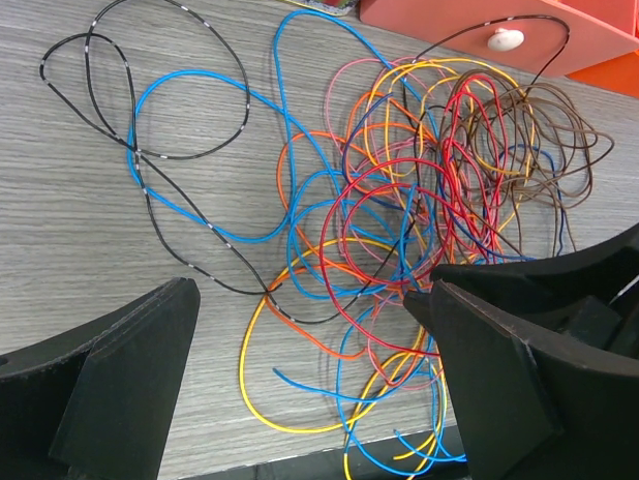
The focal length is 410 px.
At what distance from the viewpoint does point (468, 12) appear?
0.24m

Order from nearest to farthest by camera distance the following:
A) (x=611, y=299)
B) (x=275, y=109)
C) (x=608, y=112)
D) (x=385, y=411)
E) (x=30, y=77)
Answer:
(x=611, y=299) → (x=30, y=77) → (x=275, y=109) → (x=385, y=411) → (x=608, y=112)

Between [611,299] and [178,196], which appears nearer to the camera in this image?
[611,299]

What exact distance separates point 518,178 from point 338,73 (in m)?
0.16

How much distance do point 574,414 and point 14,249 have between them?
0.23 metres

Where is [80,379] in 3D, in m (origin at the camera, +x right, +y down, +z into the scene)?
(-0.046, 0.027, 0.077)

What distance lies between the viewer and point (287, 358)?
0.805 ft

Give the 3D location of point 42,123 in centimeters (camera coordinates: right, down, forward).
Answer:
(-13.3, -5.6, 19.5)

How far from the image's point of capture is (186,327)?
0.459 feet

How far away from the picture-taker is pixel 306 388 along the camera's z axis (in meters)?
0.25

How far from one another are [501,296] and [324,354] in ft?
0.36

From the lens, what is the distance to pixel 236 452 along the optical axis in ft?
0.77

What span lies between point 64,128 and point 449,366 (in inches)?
8.03

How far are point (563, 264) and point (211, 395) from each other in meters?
0.19

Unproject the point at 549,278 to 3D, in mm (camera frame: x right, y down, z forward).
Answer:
(105, 18, 183)

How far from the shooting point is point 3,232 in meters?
0.19

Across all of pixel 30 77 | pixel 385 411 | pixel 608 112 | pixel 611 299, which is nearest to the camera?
pixel 611 299

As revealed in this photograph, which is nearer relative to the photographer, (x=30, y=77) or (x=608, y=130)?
(x=30, y=77)

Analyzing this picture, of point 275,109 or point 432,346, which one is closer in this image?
point 275,109

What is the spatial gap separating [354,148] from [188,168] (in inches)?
3.93

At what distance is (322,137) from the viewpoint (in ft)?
0.82

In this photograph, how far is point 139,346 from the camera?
0.335 feet

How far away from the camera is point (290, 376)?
0.25m
